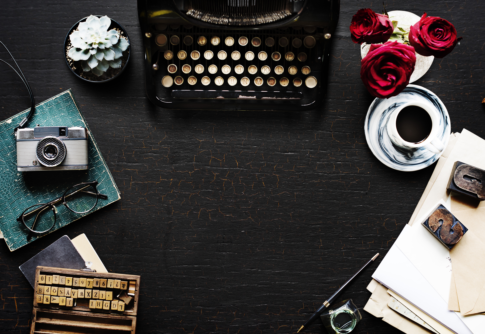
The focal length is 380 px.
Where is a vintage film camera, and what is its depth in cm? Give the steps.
Pixel: (52, 148)
Edges: (17, 149), (87, 147)
Size in pixels = √((87 - 17)² + (149 - 147)²) = 70 px
Real size ≈ 10.4 cm
Distance = focal length × real size / size in pixels = 380 × 10.4 / 70 = 56.5 cm
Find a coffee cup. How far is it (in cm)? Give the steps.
Pixel: (415, 127)
Edges: (389, 115), (444, 145)
Size in pixels = √((444 - 389)² + (145 - 115)²) = 63 px
Real size ≈ 9.6 cm
Distance = focal length × real size / size in pixels = 380 × 9.6 / 63 = 57.9 cm
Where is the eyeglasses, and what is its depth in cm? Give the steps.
Pixel: (69, 200)
Edges: (19, 222), (96, 190)
Size in pixels = √((96 - 19)² + (222 - 190)²) = 83 px
Real size ≈ 12.9 cm
Distance = focal length × real size / size in pixels = 380 × 12.9 / 83 = 59.1 cm
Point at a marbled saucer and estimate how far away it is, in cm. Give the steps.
Pixel: (383, 140)
Edges: (382, 162), (429, 90)
Size in pixels = √((429 - 382)² + (162 - 90)²) = 86 px
Real size ≈ 13.2 cm
Distance = focal length × real size / size in pixels = 380 × 13.2 / 86 = 58.3 cm
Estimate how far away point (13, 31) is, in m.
0.597
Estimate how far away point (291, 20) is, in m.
0.542
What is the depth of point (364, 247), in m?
0.600
